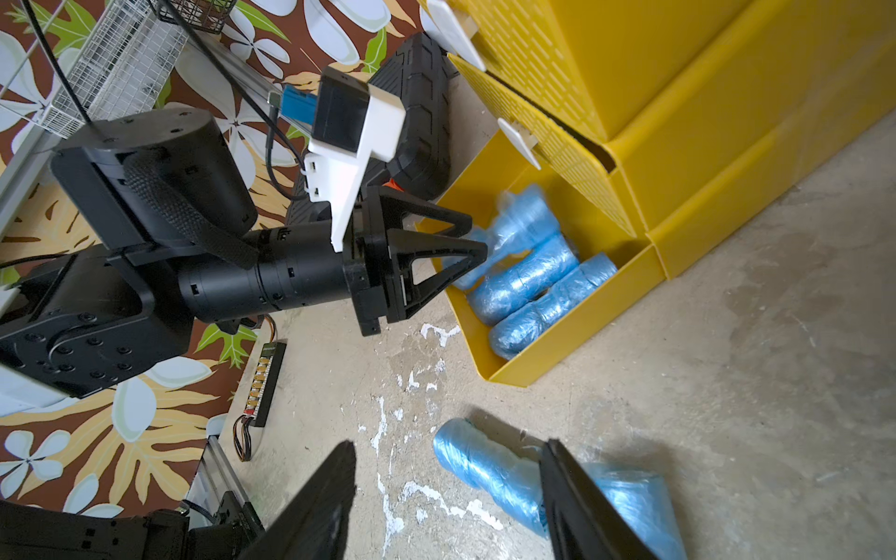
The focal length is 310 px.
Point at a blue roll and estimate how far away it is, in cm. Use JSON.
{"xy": [511, 288], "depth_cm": 27.0}
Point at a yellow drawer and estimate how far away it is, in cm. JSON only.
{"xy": [589, 57], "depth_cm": 9.1}
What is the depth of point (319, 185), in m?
0.19
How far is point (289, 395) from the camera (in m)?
0.53
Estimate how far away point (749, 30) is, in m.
0.10
